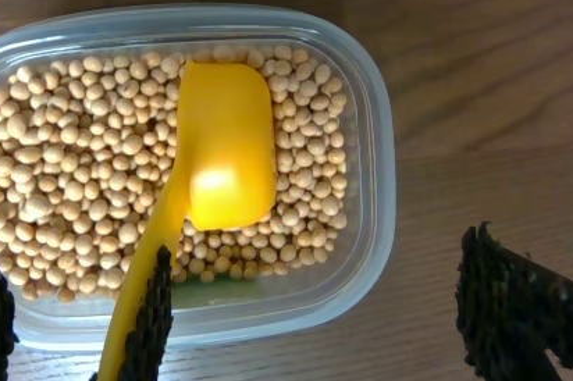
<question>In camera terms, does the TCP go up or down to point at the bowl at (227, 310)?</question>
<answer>Down</answer>
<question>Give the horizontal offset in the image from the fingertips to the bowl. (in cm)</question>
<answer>0.2 centimetres to the right</answer>
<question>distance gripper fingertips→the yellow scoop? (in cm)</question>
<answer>6.1 centimetres</answer>
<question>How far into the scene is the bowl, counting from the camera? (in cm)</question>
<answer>16.9 centimetres</answer>
